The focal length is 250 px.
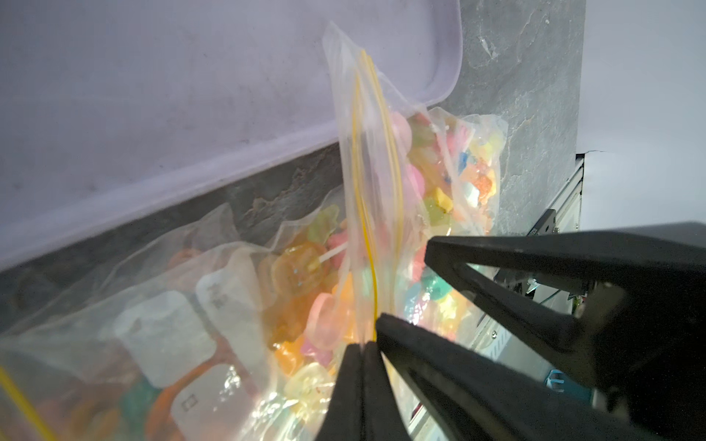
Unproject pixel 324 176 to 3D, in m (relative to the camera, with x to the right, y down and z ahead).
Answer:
(-0.016, -0.020, 0.127)

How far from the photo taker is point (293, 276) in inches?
4.17

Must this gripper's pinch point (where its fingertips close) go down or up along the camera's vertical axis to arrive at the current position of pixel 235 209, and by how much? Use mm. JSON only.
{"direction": "up", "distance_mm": 54}

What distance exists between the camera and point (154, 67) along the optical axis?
0.080 m

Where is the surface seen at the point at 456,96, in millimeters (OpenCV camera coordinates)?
(78, -88, 192)

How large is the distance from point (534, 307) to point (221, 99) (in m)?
0.140

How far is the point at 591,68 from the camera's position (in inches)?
16.49

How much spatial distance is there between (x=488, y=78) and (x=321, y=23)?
0.574 ft

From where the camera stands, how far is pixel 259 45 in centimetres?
9.9

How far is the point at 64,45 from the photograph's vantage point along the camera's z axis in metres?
0.068

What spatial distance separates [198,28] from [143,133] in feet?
0.127

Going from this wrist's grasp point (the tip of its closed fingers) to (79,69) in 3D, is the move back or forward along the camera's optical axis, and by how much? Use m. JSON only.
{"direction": "back", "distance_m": 0.025}

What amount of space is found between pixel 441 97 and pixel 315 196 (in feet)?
0.342

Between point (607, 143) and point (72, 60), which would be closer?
point (72, 60)

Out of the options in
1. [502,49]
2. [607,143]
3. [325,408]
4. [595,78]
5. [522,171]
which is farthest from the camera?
[607,143]

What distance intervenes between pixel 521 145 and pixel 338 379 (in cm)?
31.6

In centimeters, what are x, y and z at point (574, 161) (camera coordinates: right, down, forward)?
(40.0, -9.5, 45.3)

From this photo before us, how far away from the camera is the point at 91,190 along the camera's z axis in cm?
7.5

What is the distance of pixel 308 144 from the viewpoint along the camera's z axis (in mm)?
113

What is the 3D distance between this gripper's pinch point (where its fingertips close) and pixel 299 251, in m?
0.046

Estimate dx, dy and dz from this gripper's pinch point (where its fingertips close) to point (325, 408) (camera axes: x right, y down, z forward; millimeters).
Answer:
(-14, 33, 20)

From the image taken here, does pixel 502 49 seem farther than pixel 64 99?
Yes

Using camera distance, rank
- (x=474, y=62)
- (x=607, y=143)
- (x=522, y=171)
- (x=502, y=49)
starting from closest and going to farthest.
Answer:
1. (x=474, y=62)
2. (x=502, y=49)
3. (x=522, y=171)
4. (x=607, y=143)

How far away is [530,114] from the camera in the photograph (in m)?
0.294

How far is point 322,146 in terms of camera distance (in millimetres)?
116

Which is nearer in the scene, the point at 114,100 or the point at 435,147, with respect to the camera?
the point at 114,100

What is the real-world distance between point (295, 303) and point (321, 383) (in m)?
0.039
